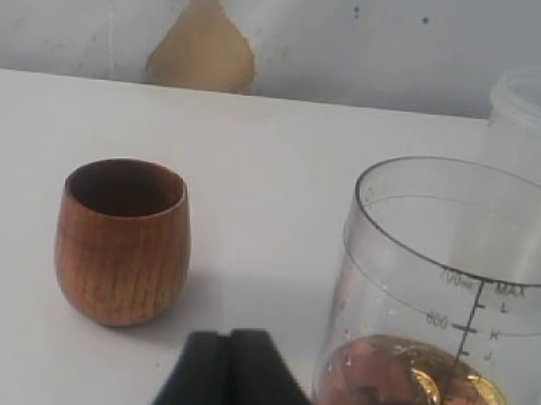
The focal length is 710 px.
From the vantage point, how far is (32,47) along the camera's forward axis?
0.72m

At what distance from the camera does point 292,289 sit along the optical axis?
44.8cm

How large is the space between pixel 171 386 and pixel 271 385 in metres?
0.01

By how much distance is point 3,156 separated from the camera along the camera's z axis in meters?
0.54

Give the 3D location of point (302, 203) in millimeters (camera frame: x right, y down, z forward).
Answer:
(24, 1, 551)

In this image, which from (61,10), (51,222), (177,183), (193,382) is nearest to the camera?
(193,382)

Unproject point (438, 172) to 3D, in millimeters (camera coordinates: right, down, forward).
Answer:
(69, -13, 299)

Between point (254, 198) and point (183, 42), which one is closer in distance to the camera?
point (254, 198)

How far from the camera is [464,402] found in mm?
259

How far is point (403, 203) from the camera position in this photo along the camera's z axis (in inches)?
11.89

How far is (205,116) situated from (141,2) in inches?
5.52

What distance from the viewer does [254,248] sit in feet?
1.58

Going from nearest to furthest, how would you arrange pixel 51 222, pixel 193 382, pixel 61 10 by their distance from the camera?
1. pixel 193 382
2. pixel 51 222
3. pixel 61 10

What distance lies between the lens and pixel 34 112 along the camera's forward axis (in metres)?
0.62

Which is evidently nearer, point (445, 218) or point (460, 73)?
point (445, 218)

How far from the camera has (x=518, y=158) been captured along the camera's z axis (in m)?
0.42

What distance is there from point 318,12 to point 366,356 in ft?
1.70

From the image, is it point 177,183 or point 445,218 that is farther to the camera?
point 177,183

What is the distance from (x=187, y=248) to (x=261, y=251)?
109mm

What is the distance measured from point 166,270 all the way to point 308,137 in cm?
34.0

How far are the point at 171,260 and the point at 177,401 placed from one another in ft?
0.89

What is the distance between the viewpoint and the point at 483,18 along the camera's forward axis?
2.420 feet

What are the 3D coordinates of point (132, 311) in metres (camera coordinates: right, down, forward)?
(-0.070, 0.056, 0.362)
